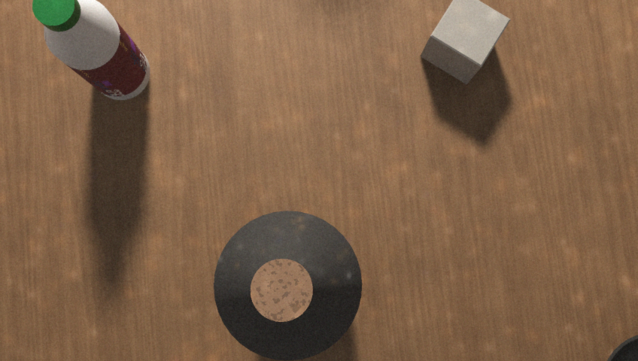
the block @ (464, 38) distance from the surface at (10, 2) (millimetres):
433
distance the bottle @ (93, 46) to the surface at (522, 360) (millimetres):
459
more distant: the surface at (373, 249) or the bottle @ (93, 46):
surface at (373, 249)
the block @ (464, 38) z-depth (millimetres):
606
